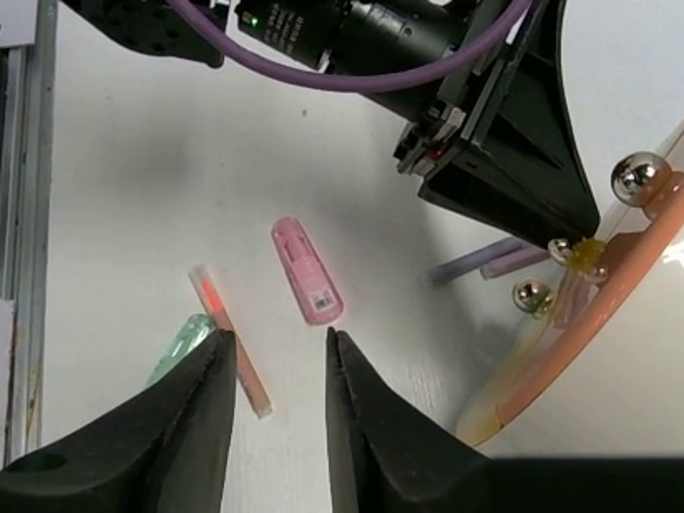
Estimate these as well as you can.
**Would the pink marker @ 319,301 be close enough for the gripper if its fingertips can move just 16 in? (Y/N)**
Y

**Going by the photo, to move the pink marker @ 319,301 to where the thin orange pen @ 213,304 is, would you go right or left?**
left

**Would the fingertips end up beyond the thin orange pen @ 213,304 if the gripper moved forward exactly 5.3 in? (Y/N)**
N

